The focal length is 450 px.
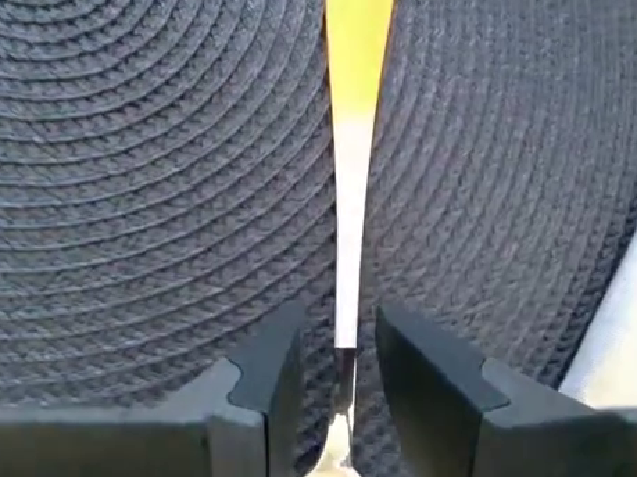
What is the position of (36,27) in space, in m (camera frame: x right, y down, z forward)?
(-0.076, -0.057, 0.118)

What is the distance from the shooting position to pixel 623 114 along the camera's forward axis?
15.7cm

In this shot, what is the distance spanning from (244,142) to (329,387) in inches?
2.86

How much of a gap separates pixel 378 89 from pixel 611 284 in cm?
9.7

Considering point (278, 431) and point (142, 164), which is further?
point (142, 164)

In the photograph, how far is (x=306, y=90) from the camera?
134 mm

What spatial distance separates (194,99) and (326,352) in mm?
80

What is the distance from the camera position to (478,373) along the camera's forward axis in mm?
69

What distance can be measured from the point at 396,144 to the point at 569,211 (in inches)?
2.41

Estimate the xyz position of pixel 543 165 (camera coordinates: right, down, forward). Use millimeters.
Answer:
(72, -24, 147)

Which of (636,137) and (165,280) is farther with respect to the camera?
(636,137)

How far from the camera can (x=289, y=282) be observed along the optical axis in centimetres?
12.6

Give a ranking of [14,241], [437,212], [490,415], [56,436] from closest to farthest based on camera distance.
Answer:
[56,436], [490,415], [14,241], [437,212]

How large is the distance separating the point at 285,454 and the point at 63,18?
12.4 cm

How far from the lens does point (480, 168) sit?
0.142 m

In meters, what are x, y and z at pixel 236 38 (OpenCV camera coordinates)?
(-0.024, -0.059, 0.131)

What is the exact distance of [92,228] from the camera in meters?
0.115

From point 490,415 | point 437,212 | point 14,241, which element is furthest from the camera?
point 437,212

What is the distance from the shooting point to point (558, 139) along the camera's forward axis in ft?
0.491

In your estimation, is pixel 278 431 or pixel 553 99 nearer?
pixel 278 431

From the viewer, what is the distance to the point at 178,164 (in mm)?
123

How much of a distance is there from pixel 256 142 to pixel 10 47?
6.9 cm

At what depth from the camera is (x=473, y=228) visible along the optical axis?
13.8 centimetres
